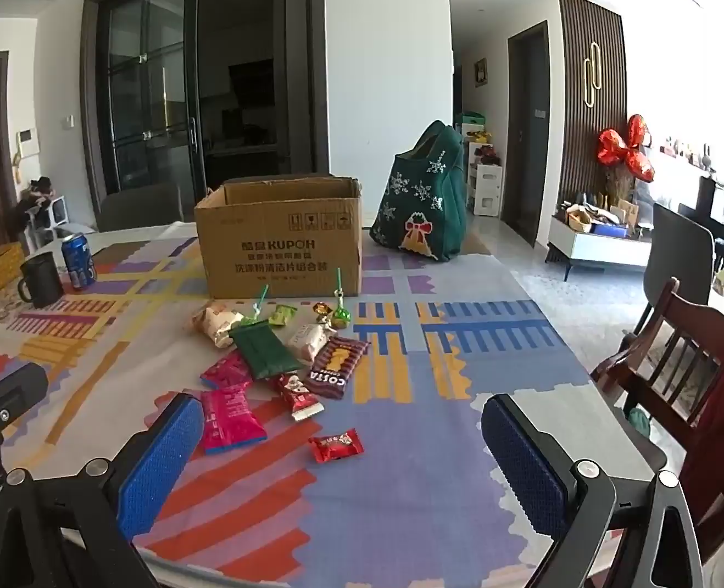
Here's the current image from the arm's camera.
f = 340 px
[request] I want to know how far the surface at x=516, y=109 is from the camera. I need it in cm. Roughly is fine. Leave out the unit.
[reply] 292
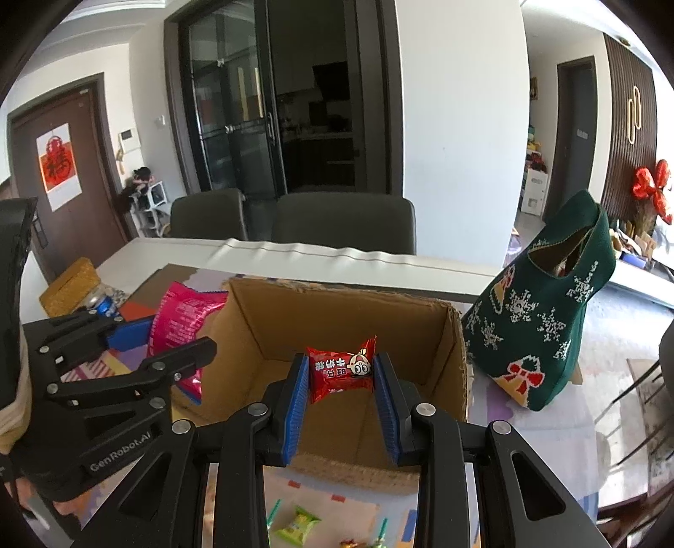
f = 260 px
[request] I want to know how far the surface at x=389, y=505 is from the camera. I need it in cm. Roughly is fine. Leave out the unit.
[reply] 19
